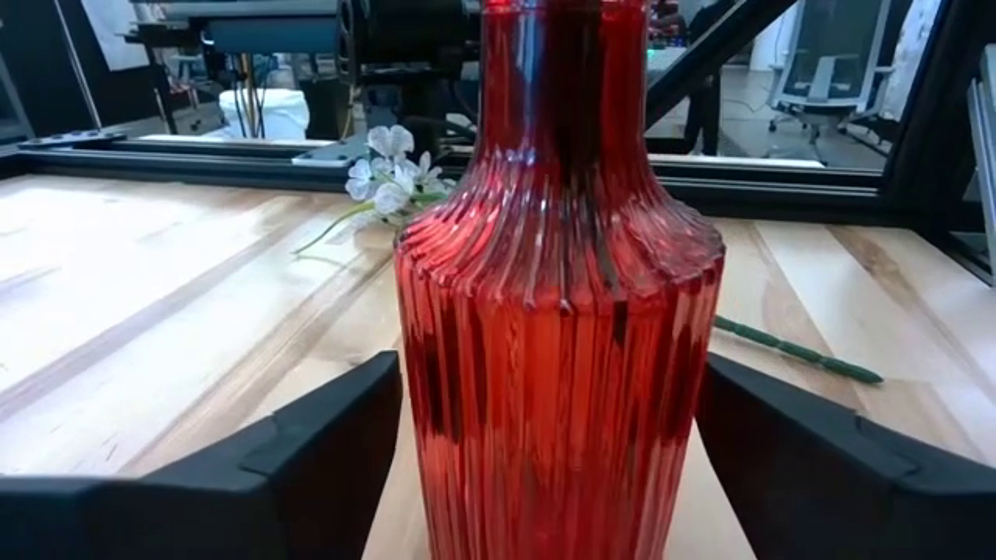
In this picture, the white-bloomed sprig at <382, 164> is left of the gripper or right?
Left.

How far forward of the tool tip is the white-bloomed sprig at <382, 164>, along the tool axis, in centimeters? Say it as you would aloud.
Twenty-six centimetres.

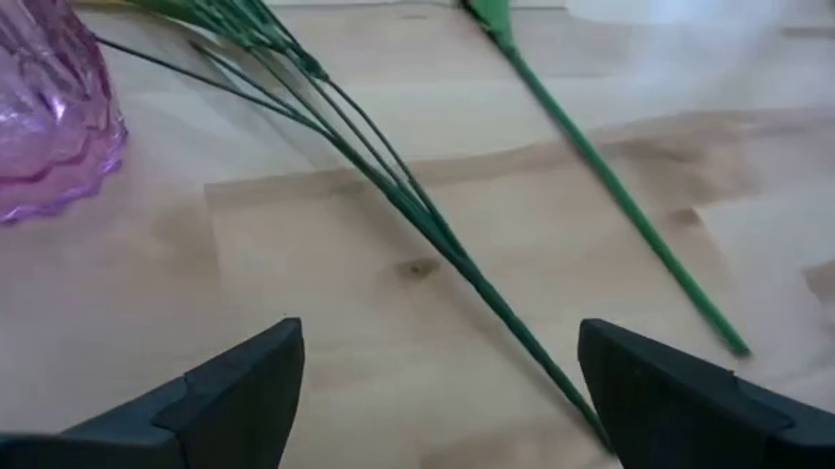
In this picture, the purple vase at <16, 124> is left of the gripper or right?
Left.

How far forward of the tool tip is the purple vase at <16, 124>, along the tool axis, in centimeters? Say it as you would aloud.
Three centimetres.

